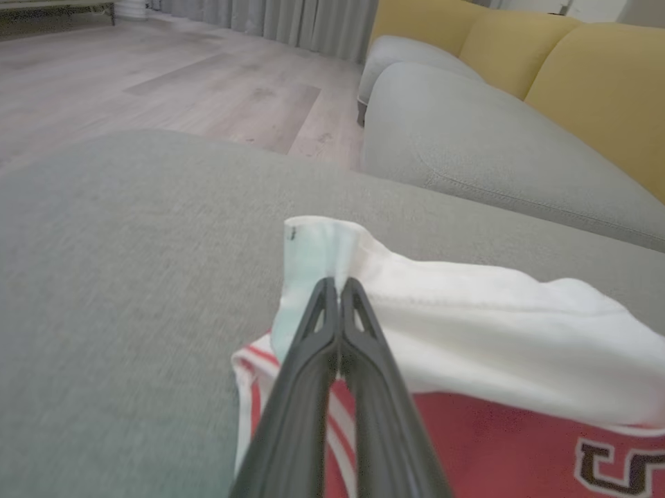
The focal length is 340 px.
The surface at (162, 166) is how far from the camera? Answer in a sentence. It's roughly 272 millimetres from the lens.
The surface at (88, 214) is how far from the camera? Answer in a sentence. It's roughly 206 millimetres from the lens.
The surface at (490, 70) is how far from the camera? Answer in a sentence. It's roughly 1725 millimetres from the lens.
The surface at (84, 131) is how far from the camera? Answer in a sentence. It's roughly 1038 millimetres from the lens.
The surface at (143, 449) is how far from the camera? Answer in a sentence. It's roughly 110 millimetres from the lens.
